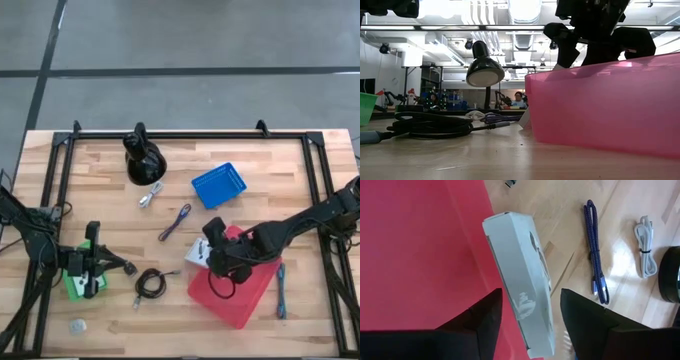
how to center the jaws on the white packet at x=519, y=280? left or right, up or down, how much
The alignment correction needed for the white packet at x=519, y=280 in the gripper's own frame is 10mm to the left and 20mm up.

